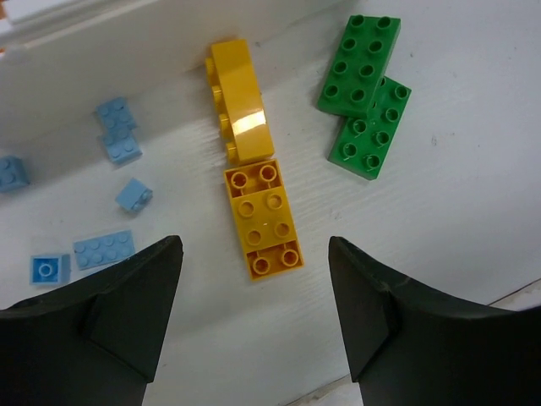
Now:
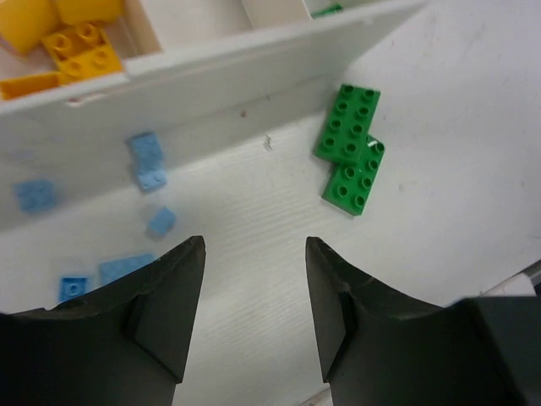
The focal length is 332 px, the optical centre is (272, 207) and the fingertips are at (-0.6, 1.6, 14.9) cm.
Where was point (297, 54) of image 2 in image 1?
out of view
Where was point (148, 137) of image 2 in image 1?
[115, 103]
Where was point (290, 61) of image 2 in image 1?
out of view
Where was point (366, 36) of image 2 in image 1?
out of view
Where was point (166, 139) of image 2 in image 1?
[138, 104]
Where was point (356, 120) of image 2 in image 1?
[366, 59]
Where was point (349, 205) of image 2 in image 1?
[360, 166]
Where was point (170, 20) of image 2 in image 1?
out of view
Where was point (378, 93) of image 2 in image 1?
[396, 21]
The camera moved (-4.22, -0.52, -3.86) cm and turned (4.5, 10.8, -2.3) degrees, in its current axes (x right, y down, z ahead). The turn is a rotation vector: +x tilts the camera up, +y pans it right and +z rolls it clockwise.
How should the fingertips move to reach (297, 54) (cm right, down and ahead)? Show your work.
In image 1: out of view, so can't triangulate
Estimated depth ≈ 18.0 cm
Right of the camera = (x − centre x) × depth / focal length = (297 − 272) × 18.0 / 332 = 1.4 cm
Down from the camera = (y − centre y) × depth / focal length = (54 − 207) × 18.0 / 332 = -8.3 cm
Offset = (right, down, depth) − fingertips = (1.4, -8.3, 18.0) − (-0.6, 1.6, 14.9) = (2.0, -9.9, 3.1) cm
Between the fingers? no
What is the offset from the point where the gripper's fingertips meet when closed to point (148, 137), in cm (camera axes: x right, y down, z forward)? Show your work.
In image 1: (115, 103)
Lens distortion: small
With the camera's turn undone = (115, 103) rotated by (-4.5, -10.8, 2.3) degrees = (39, 113)
Disparity in x = 39 − 148 = -109 px
Pixels from centre = 39 − 272 = -233 px
Depth = (focal length × move right − pixels from centre × move ahead) / disparity = (332 × (-4.22) − (-233) × (-3.86)) / (-109) = (-1401.04 − 899.38) / (-109) = -2300.42 / (-109) = 21.1 cm
Right of the camera = (x − centre x) × depth / focal length = (148 − 272) × 21.1 / 332 = -7.9 cm
Down from the camera = (y − centre y) × depth / focal length = (137 − 207) × 21.1 / 332 = -4.4 cm
Offset = (right, down, depth) − fingertips = (-7.9, -4.4, 21.1) − (-0.6, 1.6, 14.9) = (-7.3, -6.0, 6.2) cm
Between the fingers? no
